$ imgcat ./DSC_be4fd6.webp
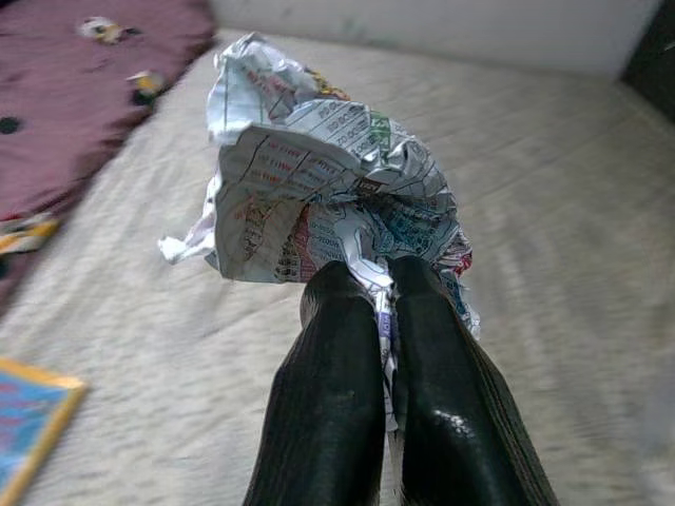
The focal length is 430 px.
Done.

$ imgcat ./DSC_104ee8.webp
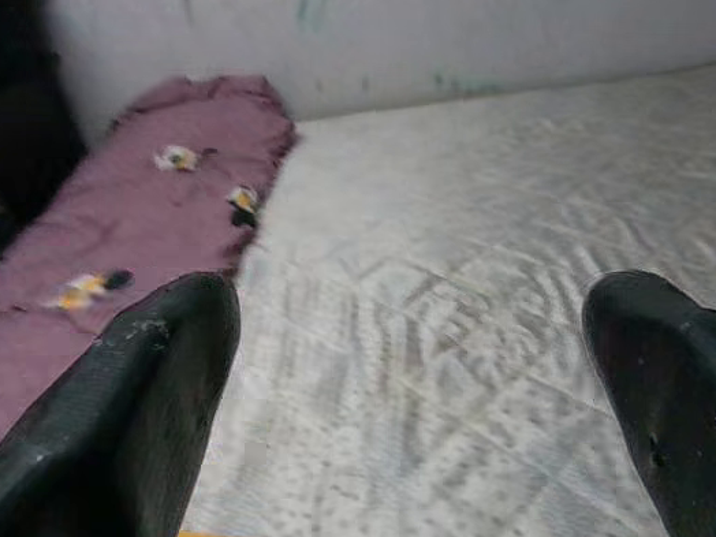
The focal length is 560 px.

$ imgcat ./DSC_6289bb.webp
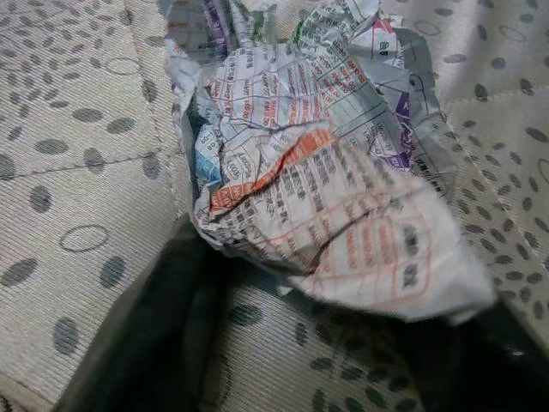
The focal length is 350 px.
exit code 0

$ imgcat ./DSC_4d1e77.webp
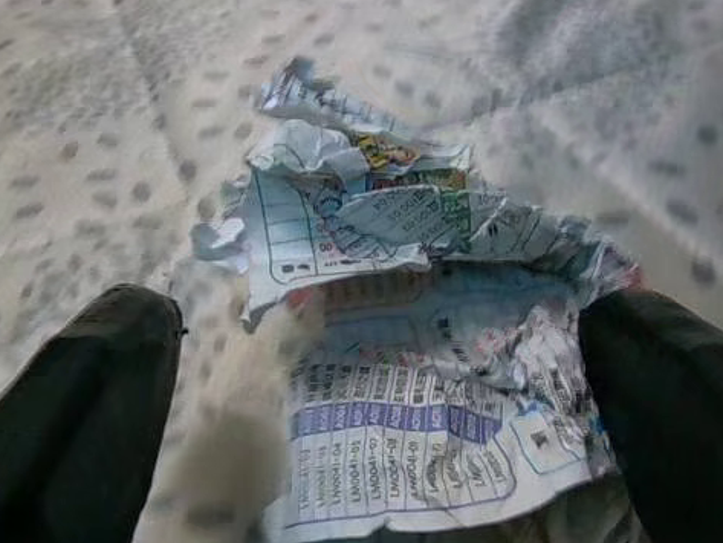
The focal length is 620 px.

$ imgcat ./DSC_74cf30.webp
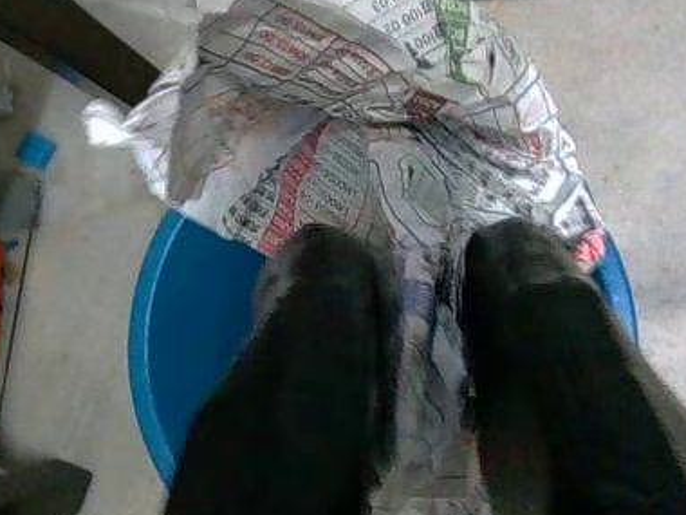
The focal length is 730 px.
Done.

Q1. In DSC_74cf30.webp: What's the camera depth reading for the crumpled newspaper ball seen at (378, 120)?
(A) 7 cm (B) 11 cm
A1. B

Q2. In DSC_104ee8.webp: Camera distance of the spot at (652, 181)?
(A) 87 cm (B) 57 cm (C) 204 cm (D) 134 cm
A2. A

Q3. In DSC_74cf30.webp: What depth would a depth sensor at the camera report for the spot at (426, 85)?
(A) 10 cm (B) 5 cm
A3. A

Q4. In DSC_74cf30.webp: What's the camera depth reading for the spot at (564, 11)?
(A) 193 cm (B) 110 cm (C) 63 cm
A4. C

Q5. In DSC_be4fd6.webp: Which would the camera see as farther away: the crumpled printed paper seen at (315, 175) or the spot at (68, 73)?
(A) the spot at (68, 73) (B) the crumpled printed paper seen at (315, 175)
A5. A

